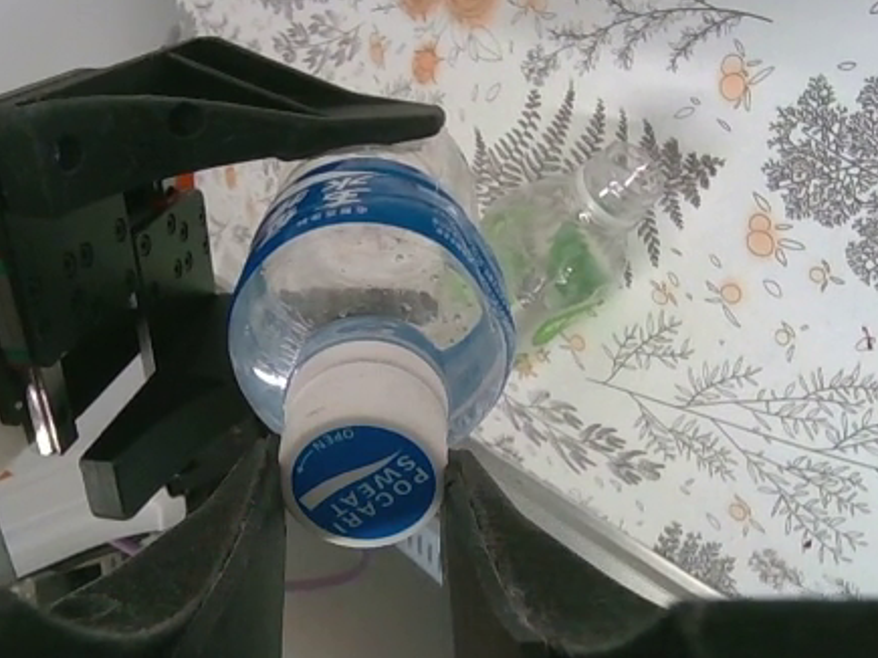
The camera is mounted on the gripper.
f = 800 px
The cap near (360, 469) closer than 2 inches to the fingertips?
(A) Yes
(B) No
A
